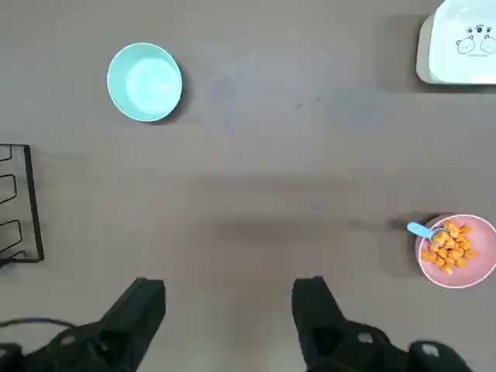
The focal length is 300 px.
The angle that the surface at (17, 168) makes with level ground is 1 degree.
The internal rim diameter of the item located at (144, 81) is 0.113 meters.
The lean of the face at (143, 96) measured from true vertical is 87 degrees.
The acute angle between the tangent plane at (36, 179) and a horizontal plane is 0 degrees.
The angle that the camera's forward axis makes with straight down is 11 degrees.
